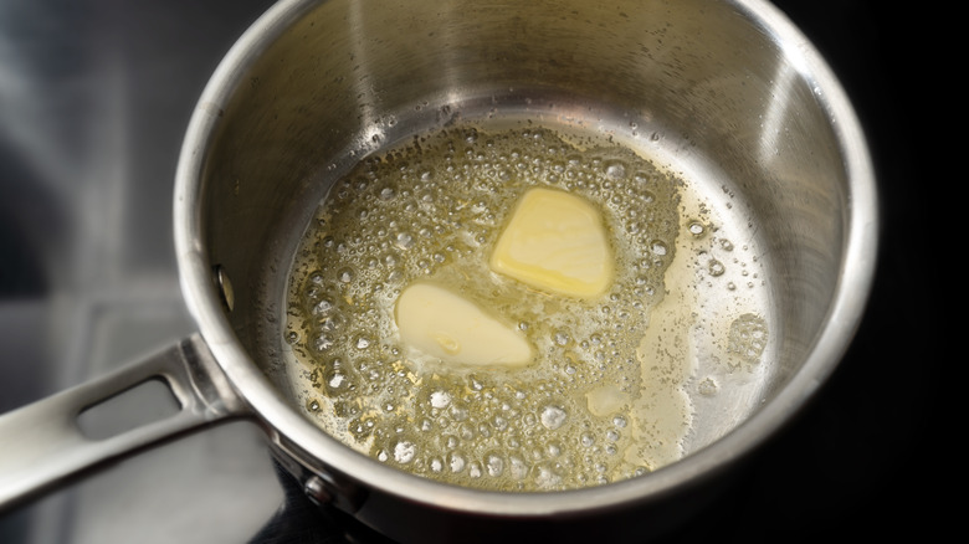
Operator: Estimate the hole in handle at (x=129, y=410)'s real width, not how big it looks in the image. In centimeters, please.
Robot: I'd put it at 0.8 cm.
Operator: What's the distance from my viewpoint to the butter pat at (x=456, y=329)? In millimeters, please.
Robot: The depth is 267 mm.
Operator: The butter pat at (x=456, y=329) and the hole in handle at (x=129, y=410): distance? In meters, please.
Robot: approx 0.072 m
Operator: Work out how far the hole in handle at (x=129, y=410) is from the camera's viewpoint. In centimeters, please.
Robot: I'd say 26.5 cm.
